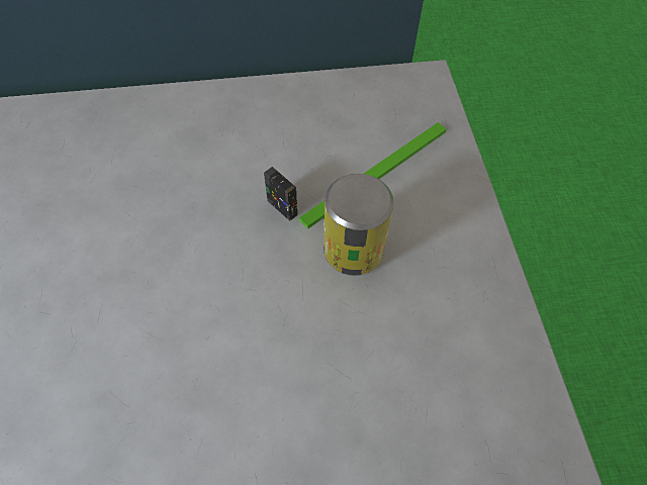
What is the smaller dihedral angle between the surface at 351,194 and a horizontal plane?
approx. 0°
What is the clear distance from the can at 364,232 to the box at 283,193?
approx. 5.1 cm
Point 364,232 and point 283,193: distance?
approx. 13.3 cm
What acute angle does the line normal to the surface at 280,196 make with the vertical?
approx. 90°
